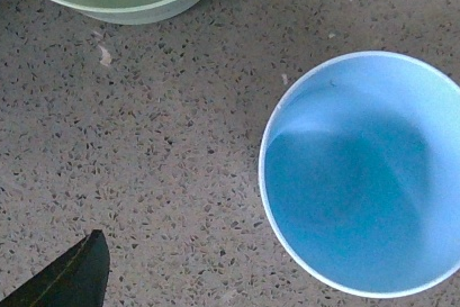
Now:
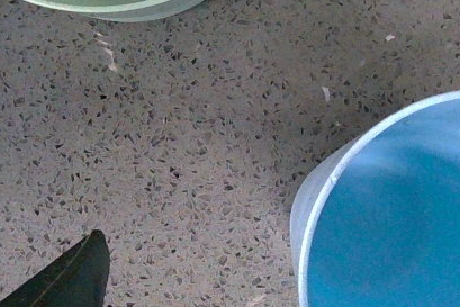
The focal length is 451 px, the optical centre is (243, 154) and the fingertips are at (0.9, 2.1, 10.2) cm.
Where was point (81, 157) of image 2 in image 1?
[94, 130]
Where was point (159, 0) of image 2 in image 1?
[157, 4]
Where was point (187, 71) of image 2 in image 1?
[176, 62]
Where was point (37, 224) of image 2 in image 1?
[59, 183]
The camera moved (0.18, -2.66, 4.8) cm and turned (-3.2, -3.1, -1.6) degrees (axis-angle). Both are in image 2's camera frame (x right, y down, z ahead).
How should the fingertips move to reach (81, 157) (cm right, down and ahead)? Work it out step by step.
Match in image 1: (94, 130)
Lens distortion: small
Corrected for the turn = (94, 130) rotated by (3.2, 3.1, 1.6) degrees = (121, 101)
Shift in y = 101 - 157 = -56 px
Pixels from centre = 101 - 154 = -53 px
Depth = (focal length * move down - pixels from centre * move ahead) / shift = (451 * (-2.66) - (-53) * 4.8) / (-56) = (-1199.66 - (-254.4)) / (-56) = -945.26 / (-56) = 16.9 cm
Right of the camera = (x - centre x) * depth / focal length = (81 - 243) * 16.9 / 451 = -6.1 cm
Down from the camera = (y - centre y) * depth / focal length = (157 - 154) * 16.9 / 451 = 0.1 cm
Offset = (right, down, depth) - fingertips = (-6.1, 0.1, 16.9) - (0.9, 2.1, 10.2) = (-7.0, -2.0, 6.7) cm
If I closed now, would that point be between the fingertips? no
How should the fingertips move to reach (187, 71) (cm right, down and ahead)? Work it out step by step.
Match in image 1: (176, 62)
Lens distortion: small
Corrected for the turn = (176, 62) rotated by (3.2, 3.1, 1.6) degrees = (203, 35)
Shift in y = 35 - 71 = -36 px
Pixels from centre = 35 - 154 = -119 px
Depth = (focal length * move down - pixels from centre * move ahead) / shift = (451 * (-2.66) - (-119) * 4.8) / (-36) = (-1199.66 - (-571.2)) / (-36) = -628.46 / (-36) = 17.5 cm
Right of the camera = (x - centre x) * depth / focal length = (187 - 243) * 17.5 / 451 = -2.2 cm
Down from the camera = (y - centre y) * depth / focal length = (71 - 154) * 17.5 / 451 = -3.2 cm
Offset = (right, down, depth) - fingertips = (-2.2, -3.2, 17.5) - (0.9, 2.1, 10.2) = (-3.1, -5.3, 7.3) cm
If I closed now, would that point be between the fingertips? no
